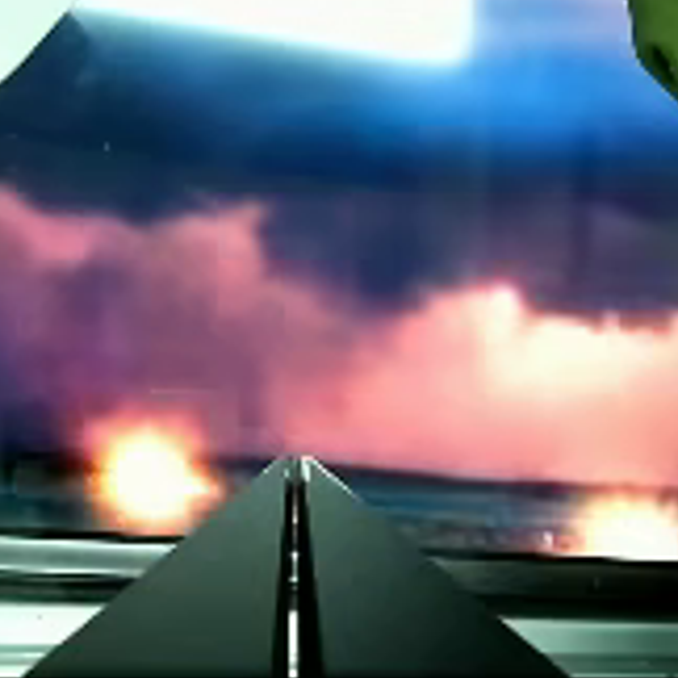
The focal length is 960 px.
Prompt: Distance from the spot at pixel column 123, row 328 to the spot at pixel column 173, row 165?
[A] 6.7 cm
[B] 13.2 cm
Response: A

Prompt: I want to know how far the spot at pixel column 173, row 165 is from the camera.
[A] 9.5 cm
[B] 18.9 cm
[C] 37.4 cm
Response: C

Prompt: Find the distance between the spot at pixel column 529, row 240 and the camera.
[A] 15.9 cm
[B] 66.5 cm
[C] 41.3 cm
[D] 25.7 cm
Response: C

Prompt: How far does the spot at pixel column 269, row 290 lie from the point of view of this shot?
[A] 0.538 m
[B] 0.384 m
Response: B

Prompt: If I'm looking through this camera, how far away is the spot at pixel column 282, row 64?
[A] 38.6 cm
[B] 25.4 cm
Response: A

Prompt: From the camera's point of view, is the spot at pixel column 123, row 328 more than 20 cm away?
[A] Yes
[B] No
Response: A

